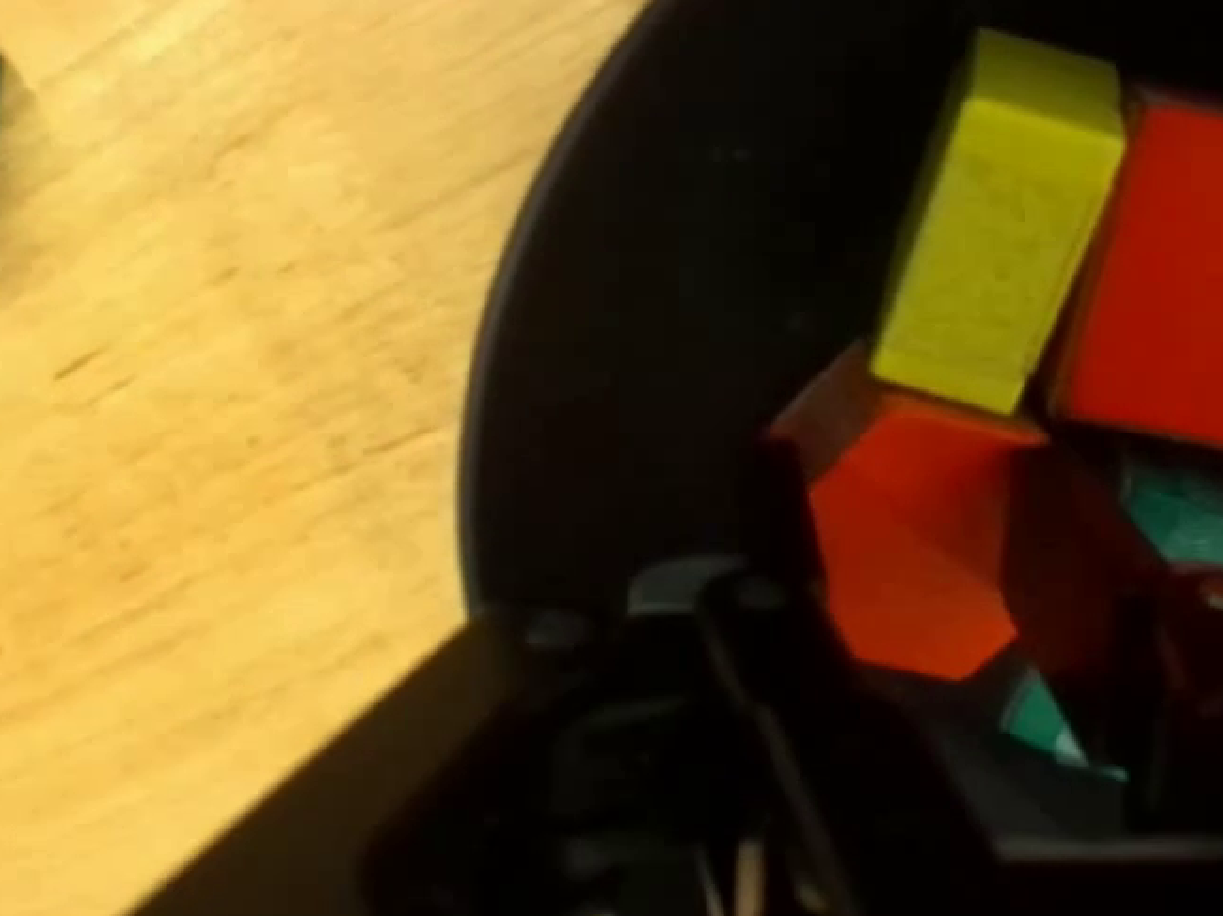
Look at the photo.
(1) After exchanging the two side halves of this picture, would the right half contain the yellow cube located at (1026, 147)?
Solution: No.
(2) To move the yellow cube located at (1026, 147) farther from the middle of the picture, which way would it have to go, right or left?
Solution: Right.
